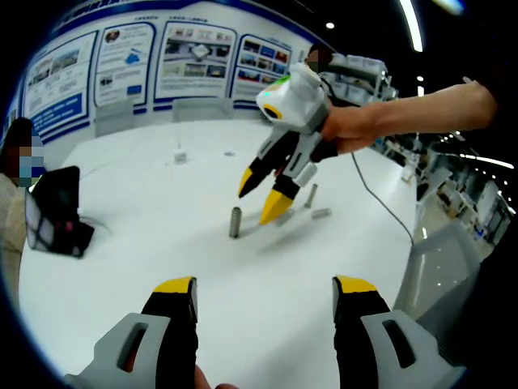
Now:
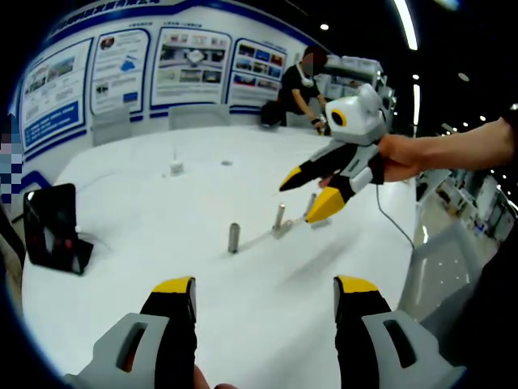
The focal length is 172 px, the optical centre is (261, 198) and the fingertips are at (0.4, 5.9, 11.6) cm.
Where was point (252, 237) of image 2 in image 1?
[253, 222]
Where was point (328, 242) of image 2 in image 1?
[328, 232]
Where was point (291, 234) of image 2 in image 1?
[292, 221]
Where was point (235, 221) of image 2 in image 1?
[237, 206]
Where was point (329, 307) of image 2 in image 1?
[328, 306]
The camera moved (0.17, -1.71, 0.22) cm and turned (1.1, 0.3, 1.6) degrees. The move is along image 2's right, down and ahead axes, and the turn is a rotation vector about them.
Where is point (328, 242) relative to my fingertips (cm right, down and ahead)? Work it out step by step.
Match in image 1: (328, 232)
Lens distortion: small
With the camera's turn undone = (328, 232) rotated by (-1.1, -0.3, -1.6) degrees = (328, 233)
Shift in y = 233 - 242 = -9 px, too small to triangulate
Estimated depth: about 31.7 cm
Right of the camera: about 13.2 cm
Down from the camera: about 8.8 cm
From the fingertips = (right, down, depth) - fingertips = (13.2, 8.8, 31.7) - (0.4, 5.9, 11.6) = (12.8, 2.9, 20.1) cm
If I closed now, would that point be between the fingertips? no
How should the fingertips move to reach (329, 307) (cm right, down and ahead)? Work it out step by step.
Match in image 1: (328, 306)
Lens distortion: too large to triangulate
Estimated depth: about 20.0 cm
Right of the camera: about 9.9 cm
Down from the camera: about 15.9 cm
From the fingertips = (right, down, depth) - fingertips = (9.9, 15.9, 20.0) - (0.4, 5.9, 11.6) = (9.5, 10.0, 8.4) cm
If I closed now, would that point be between the fingertips? no
